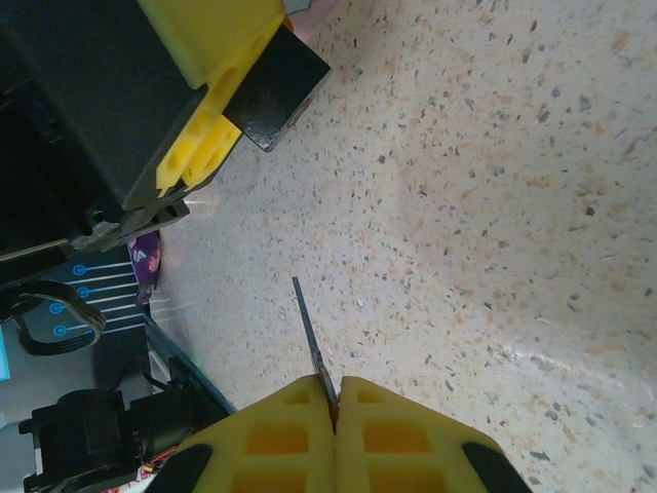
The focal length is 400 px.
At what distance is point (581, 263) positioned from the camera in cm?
10.0

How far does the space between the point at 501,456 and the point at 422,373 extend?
9.3cm

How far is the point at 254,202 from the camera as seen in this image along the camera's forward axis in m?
0.26

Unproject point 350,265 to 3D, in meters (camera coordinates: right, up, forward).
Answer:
(0.009, -0.007, 0.180)

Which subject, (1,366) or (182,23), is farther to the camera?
(1,366)

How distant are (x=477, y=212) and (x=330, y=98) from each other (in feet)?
0.29

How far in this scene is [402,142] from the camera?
0.14 meters

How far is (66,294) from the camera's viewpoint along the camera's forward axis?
0.474 feet

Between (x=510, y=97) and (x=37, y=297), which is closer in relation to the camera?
(x=510, y=97)

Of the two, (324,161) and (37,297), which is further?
(324,161)

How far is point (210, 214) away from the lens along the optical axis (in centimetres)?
33.1

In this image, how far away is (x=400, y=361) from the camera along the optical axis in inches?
6.33

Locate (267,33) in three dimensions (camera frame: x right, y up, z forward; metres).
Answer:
(-0.017, 0.059, 0.109)

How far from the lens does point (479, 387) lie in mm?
130

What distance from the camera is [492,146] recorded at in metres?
0.12

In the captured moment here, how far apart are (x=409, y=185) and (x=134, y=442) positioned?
375 millimetres

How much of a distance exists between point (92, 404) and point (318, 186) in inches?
12.87
